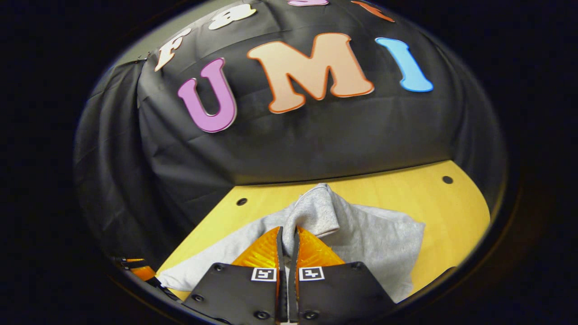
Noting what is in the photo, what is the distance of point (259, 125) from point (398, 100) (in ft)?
1.316

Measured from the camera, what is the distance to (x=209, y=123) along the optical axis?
1.368ft

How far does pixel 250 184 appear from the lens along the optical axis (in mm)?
541

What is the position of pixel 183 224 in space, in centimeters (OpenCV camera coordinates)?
(-53.7, 33.1, 52.4)

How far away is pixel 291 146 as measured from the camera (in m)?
0.417

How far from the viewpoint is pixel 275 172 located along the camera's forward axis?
0.482m

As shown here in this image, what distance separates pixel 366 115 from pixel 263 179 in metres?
0.408

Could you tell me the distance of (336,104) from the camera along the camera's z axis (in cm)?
31.4

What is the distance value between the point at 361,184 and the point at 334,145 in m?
0.143

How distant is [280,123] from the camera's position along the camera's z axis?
15.12 inches

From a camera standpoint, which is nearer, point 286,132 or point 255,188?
point 286,132

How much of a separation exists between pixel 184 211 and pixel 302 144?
707 millimetres

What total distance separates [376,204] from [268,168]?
35.0 centimetres

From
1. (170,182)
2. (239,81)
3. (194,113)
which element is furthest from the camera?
(170,182)

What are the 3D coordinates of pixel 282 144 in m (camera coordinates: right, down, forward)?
(-0.020, -0.073, 0.420)

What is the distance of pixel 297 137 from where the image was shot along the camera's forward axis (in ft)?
1.301

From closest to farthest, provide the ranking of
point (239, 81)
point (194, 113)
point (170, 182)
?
point (239, 81) < point (194, 113) < point (170, 182)

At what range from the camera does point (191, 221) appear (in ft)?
1.908

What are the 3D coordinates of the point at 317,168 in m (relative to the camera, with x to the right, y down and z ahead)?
(0.085, 0.008, 0.438)

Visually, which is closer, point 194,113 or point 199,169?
point 194,113

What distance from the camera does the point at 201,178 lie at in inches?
21.54

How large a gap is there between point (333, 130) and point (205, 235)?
0.470 metres
